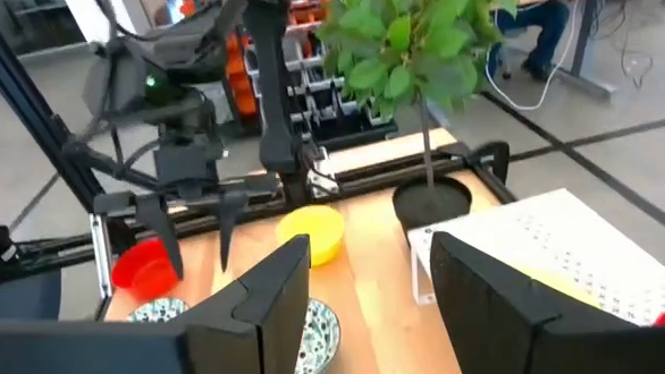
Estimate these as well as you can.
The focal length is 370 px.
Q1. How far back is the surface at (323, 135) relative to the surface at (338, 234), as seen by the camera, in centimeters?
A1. Around 189 centimetres.

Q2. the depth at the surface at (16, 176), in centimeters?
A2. Around 319 centimetres.

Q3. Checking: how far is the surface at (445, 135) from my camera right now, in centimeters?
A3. Around 90 centimetres.

